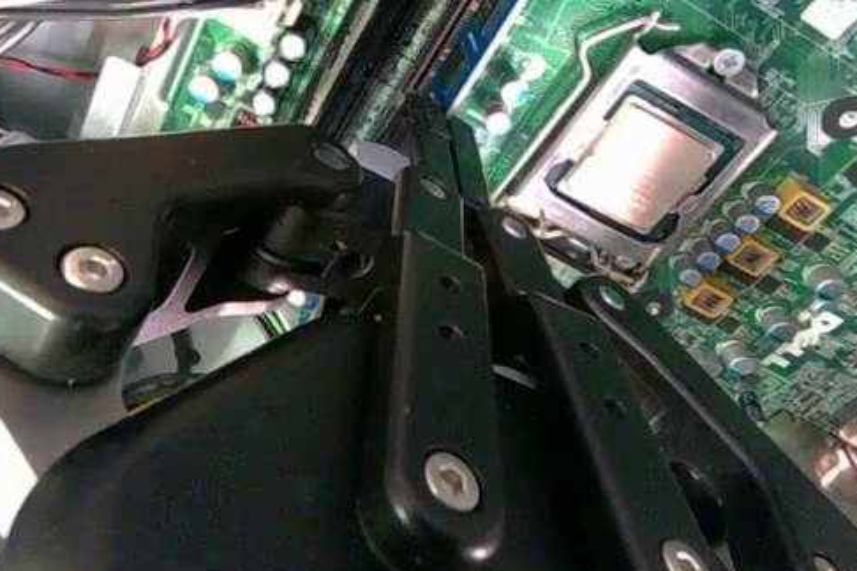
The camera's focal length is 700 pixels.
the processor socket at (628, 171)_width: 0.057 meters
